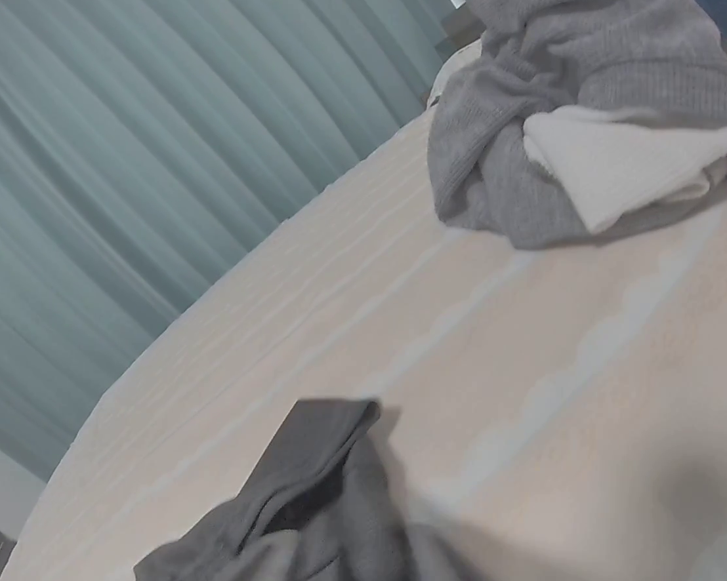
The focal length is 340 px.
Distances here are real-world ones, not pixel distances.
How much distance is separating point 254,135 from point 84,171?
2.253 ft

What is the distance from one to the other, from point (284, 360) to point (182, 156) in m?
1.222

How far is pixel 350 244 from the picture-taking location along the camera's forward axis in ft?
1.308

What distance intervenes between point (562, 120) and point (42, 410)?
227.6 centimetres

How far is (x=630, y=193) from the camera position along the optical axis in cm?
13.0

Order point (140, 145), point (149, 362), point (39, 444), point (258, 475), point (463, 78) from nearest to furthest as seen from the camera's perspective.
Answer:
1. point (258, 475)
2. point (463, 78)
3. point (149, 362)
4. point (140, 145)
5. point (39, 444)

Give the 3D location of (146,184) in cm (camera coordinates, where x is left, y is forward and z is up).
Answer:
(81.4, 115.4, 43.4)

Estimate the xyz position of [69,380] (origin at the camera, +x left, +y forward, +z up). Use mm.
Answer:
(1473, 1301, -388)

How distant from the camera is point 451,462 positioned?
11.1cm

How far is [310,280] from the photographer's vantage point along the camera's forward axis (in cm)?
38.7

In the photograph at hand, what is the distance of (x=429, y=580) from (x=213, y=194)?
1373mm

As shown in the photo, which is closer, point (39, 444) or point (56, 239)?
point (56, 239)

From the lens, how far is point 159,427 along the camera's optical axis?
338 millimetres

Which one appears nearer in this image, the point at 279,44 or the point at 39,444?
the point at 279,44

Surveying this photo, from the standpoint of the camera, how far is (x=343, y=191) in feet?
2.518

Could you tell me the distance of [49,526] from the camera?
0.364 metres

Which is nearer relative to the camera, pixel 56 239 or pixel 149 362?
pixel 149 362

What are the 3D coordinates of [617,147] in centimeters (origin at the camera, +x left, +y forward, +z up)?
(-11.7, 13.5, 7.1)

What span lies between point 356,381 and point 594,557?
140 mm

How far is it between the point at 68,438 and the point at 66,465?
47.59 inches

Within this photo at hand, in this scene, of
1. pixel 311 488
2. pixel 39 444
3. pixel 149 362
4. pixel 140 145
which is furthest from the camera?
pixel 39 444

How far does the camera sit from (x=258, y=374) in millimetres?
272

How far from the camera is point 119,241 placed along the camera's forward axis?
3.901ft
